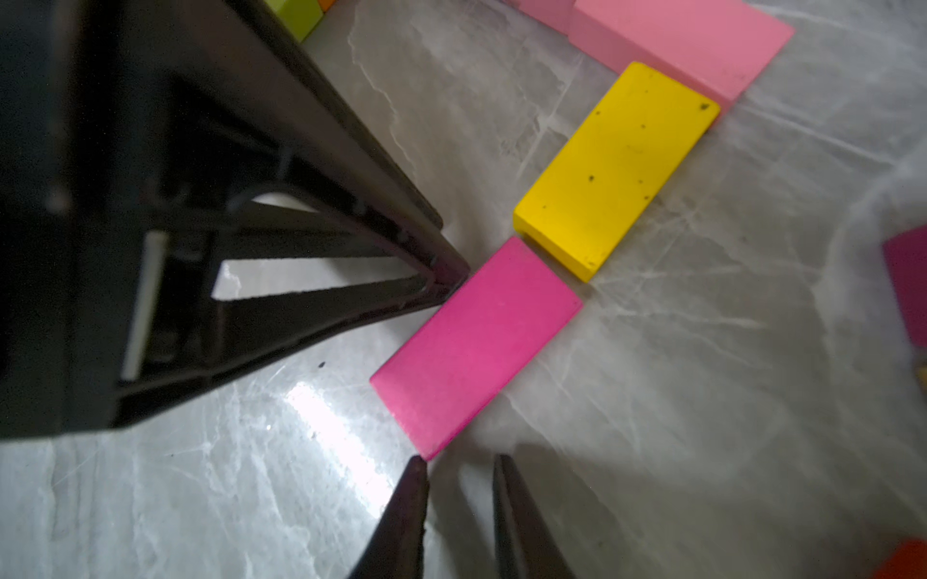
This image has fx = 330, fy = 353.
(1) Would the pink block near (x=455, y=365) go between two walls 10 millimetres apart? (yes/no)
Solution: No.
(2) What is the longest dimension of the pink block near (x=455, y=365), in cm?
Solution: Around 5.9 centimetres long.
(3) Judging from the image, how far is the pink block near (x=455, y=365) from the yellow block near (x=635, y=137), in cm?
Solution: Best guess: 8.2 centimetres.
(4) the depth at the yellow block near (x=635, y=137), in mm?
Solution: Depth: 97 millimetres.
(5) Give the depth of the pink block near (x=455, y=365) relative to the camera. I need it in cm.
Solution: Roughly 9.3 centimetres from the viewpoint.
